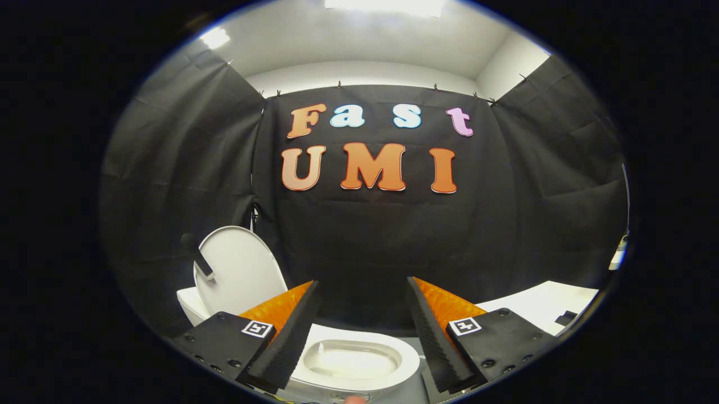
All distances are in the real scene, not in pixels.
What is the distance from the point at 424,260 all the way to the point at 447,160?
0.76 meters

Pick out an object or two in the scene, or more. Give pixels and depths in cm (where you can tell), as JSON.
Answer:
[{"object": "toilet lid", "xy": [241, 272]}, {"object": "white tank", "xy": [191, 306]}, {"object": "black cloth wall", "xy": [365, 241], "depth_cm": 113.2}, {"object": "toilet bowl", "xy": [354, 359]}, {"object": "white table", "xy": [547, 303]}]

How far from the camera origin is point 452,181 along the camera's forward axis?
1083 mm

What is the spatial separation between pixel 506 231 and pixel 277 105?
217.4 cm

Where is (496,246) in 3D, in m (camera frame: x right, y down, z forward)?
(0.907, 0.291, 1.028)

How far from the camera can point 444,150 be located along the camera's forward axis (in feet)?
3.57

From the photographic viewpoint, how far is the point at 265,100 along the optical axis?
125.0 cm

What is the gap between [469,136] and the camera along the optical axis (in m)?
1.08

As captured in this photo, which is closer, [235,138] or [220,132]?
[220,132]

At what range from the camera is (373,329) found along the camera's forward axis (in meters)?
1.14

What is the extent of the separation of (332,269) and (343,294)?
229 mm

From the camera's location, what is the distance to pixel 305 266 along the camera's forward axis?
122.4 centimetres

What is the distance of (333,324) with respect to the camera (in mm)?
1193

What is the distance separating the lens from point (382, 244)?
1118mm

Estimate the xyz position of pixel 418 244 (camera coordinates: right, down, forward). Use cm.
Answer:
(32.4, 24.7, 109.3)

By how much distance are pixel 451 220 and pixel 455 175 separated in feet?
1.09

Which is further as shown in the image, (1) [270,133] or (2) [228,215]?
(1) [270,133]

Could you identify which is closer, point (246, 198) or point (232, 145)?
point (232, 145)
